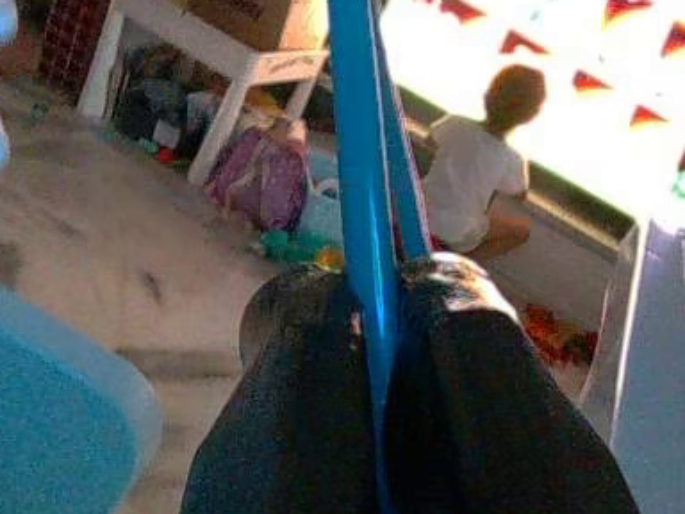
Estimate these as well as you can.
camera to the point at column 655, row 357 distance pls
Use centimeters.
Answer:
37.9 cm
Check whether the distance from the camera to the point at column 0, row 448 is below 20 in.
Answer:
yes
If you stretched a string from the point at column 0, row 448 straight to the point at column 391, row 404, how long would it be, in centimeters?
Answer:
30.6 cm
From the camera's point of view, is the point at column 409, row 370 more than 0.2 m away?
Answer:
no
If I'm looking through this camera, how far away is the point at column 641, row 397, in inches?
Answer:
13.0 in
